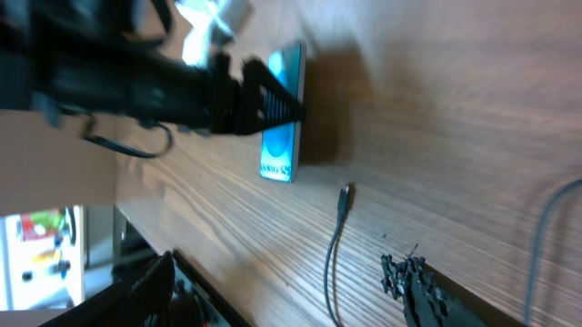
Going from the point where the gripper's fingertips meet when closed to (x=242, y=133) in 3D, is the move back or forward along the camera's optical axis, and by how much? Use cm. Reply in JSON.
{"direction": "forward", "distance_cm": 14.3}

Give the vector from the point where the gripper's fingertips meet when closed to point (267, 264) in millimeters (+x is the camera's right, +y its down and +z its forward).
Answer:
(-28, 104, 306)

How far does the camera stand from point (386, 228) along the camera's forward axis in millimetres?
278

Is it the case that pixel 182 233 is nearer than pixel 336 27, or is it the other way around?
pixel 336 27

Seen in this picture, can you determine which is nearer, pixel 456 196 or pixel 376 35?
pixel 456 196

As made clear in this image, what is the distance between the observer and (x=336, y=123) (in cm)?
30.8

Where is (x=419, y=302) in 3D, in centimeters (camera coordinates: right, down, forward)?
(3.7, 3.9, 8.2)

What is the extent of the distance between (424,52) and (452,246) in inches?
6.38

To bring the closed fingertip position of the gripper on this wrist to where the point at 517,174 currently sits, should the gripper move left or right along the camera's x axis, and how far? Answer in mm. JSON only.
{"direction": "right", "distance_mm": 163}

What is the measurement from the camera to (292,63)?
0.301 meters

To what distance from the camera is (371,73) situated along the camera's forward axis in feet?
0.910

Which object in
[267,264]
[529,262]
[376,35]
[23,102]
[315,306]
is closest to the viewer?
[23,102]

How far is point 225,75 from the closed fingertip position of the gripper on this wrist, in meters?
0.181

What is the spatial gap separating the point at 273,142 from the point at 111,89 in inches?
6.22

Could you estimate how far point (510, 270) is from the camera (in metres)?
0.213

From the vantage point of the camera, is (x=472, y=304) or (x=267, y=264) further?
(x=267, y=264)

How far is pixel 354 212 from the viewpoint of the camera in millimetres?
301

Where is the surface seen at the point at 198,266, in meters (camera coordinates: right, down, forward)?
(-0.164, 0.190, 0.538)

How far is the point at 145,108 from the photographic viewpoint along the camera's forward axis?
0.737 ft

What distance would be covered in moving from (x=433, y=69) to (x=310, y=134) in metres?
0.140

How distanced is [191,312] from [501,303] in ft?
1.398

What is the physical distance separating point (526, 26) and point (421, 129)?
0.096 m

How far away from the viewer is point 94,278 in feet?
6.838

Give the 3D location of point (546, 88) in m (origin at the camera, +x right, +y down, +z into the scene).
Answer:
(0.171, -0.049, 0.193)

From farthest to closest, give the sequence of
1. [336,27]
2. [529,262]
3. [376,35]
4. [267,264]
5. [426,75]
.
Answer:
[267,264] → [336,27] → [376,35] → [426,75] → [529,262]

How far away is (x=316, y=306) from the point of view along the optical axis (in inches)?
13.56

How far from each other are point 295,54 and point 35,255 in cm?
234.2
